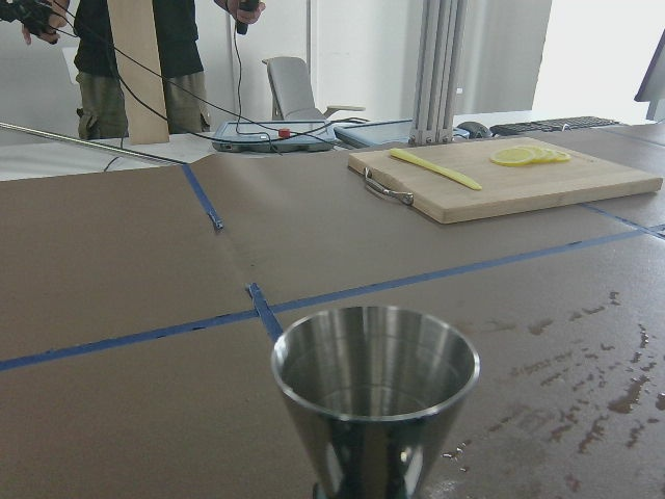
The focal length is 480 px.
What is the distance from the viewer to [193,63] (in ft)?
5.11

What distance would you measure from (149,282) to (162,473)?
18.8 cm

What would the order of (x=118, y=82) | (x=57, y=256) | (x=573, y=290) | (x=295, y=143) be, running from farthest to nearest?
(x=118, y=82) > (x=295, y=143) > (x=57, y=256) > (x=573, y=290)

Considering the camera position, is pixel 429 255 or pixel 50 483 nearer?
pixel 50 483

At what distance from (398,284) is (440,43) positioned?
482 millimetres

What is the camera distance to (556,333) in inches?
12.91

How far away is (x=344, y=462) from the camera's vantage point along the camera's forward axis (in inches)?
6.11

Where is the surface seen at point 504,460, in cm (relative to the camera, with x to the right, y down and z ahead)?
(8.3, 10.0, 23.3)

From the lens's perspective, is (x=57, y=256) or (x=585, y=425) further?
(x=57, y=256)

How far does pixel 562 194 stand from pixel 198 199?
410 millimetres

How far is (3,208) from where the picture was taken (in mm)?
515

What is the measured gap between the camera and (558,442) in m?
0.24

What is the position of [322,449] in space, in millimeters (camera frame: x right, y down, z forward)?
(-3, 64, 157)

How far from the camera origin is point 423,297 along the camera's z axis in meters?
0.37

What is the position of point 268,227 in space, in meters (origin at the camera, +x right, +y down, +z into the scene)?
(-0.064, -0.025, 0.484)

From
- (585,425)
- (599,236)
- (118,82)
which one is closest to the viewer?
(585,425)

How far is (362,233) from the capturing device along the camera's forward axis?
472mm

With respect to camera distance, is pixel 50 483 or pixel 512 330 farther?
pixel 512 330

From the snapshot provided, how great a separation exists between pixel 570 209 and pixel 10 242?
1.872 ft

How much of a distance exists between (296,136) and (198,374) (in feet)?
3.05

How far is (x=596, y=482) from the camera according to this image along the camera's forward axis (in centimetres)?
22.1

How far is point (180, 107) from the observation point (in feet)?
5.10

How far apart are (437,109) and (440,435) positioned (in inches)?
26.70
